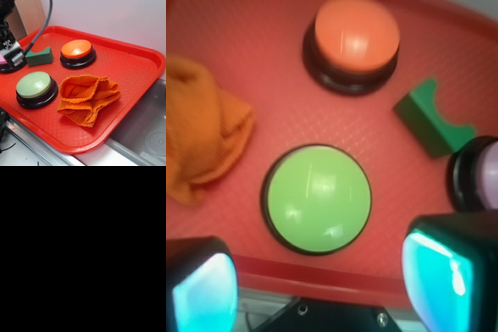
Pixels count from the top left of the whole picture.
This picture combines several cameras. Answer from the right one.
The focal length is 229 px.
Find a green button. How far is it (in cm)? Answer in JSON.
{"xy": [317, 197], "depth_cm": 15.0}
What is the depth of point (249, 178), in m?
0.18
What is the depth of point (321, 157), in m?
0.15
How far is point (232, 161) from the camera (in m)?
0.17
